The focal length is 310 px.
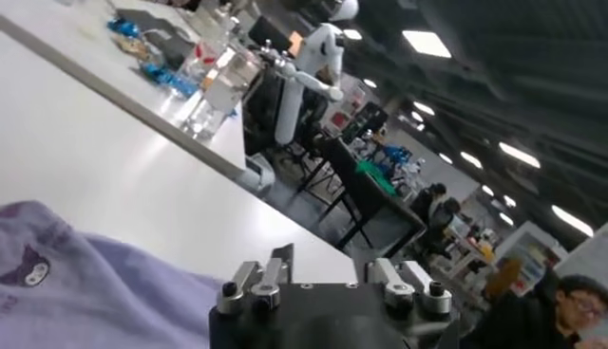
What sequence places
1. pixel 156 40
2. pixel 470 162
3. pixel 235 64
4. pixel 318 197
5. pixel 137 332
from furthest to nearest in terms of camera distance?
1. pixel 470 162
2. pixel 318 197
3. pixel 156 40
4. pixel 235 64
5. pixel 137 332

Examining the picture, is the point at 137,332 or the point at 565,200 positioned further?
the point at 565,200

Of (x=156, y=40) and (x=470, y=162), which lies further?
(x=470, y=162)

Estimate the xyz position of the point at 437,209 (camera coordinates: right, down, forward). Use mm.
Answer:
(1914, 425, 4494)

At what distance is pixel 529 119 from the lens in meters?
5.487

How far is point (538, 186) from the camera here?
621.5 cm

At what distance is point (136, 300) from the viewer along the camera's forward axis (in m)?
0.275

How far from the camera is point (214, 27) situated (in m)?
1.939

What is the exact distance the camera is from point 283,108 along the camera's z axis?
88.88 inches

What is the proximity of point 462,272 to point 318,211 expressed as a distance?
2772mm

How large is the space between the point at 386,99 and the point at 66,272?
7.409 meters

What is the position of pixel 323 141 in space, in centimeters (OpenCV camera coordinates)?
(21.2, -42.1, 349.6)

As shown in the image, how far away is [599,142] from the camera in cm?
463.6

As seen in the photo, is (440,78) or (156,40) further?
(440,78)

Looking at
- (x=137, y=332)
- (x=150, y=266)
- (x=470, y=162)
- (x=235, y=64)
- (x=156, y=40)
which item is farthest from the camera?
(x=470, y=162)

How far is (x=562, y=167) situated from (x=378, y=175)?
5021 millimetres

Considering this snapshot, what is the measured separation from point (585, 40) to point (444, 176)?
366.2cm

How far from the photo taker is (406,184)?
23.114ft

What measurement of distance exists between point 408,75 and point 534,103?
2527mm

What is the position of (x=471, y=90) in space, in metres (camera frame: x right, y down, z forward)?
(3.467, -1.845, 6.452)

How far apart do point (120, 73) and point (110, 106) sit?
0.559 feet

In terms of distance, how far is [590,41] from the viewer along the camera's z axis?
368.3 cm

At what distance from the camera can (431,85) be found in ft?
22.616
